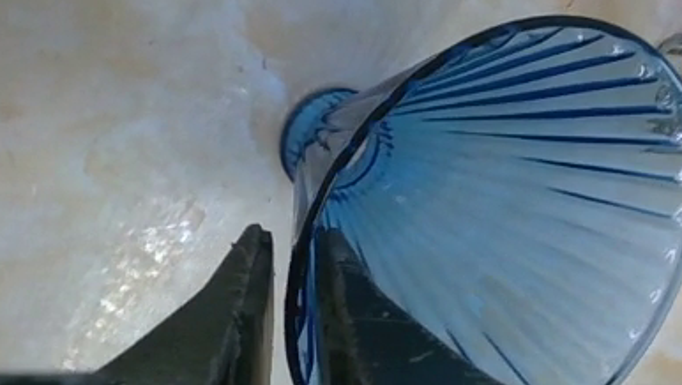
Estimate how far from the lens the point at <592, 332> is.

Its depth is about 173 mm.

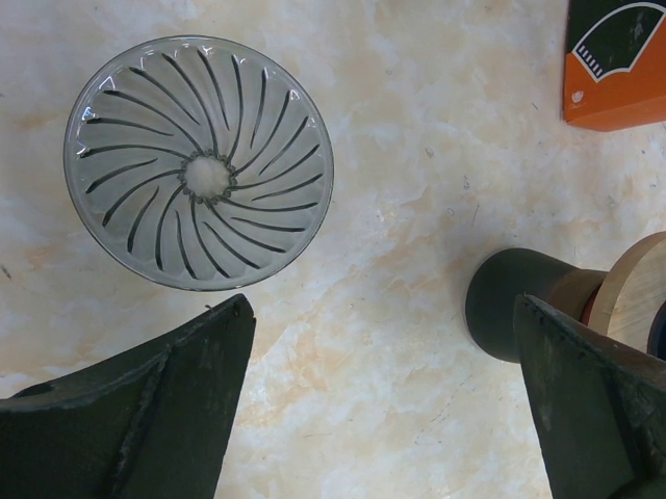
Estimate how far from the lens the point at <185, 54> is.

Its depth is about 200 mm.

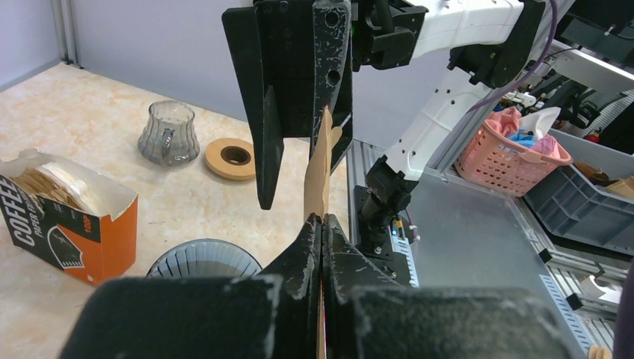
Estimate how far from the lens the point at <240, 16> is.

Its depth is about 192 mm.

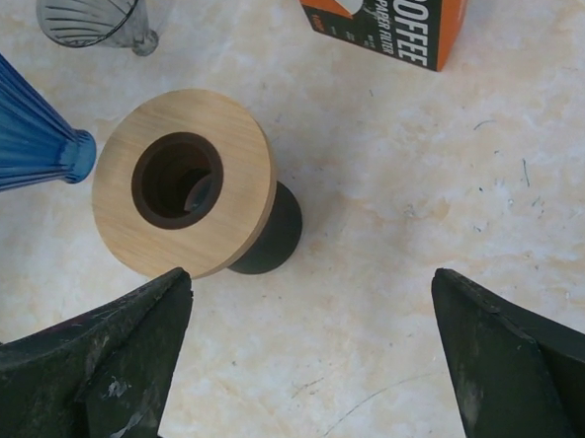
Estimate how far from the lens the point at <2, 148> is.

Its depth is about 203 mm.

